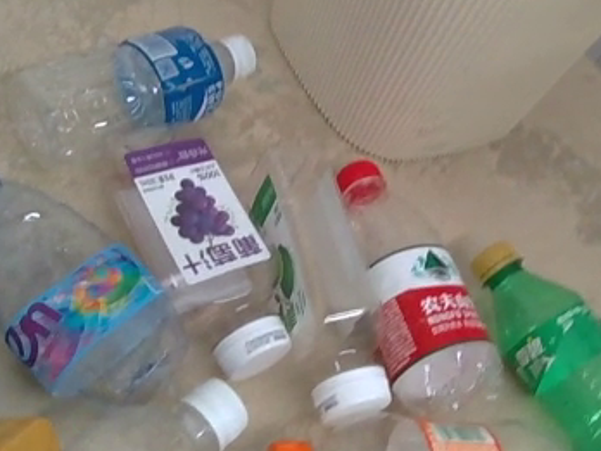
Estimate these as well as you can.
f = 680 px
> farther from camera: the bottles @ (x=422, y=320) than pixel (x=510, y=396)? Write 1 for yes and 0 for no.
0
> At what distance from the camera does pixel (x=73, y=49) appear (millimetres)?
about 484 millimetres
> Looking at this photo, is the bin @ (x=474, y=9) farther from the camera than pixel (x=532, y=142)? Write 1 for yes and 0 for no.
0
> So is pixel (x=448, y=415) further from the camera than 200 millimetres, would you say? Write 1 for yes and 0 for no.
1
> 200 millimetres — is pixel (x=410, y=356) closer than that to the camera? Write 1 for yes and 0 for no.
0
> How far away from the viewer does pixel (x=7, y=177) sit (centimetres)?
about 40.8 centimetres
